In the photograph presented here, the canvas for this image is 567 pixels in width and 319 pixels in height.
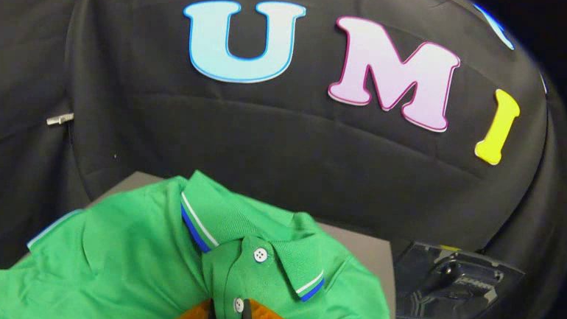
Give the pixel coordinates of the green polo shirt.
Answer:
(124, 278)

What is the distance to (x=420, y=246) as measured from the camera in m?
0.80

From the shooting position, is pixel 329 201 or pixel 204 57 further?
pixel 329 201

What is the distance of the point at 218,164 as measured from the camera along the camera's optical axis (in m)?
0.78

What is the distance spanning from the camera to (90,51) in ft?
1.85

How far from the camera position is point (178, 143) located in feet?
2.47

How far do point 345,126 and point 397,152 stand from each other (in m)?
0.19

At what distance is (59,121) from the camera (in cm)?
56.6

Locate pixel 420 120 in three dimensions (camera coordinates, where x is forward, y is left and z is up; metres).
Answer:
(0.621, -0.417, 0.155)

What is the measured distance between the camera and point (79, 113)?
630 mm

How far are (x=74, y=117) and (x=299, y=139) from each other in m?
0.82

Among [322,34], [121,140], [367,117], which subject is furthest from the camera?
[121,140]

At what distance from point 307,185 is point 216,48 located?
0.56 metres

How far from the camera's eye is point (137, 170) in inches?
32.57

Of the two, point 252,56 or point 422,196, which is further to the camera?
point 422,196

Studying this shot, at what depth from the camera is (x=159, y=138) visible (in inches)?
29.61

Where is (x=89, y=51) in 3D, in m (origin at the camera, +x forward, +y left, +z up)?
(0.559, 0.649, 0.519)

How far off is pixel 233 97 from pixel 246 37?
8.54 inches

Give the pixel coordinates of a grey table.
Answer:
[360, 245]
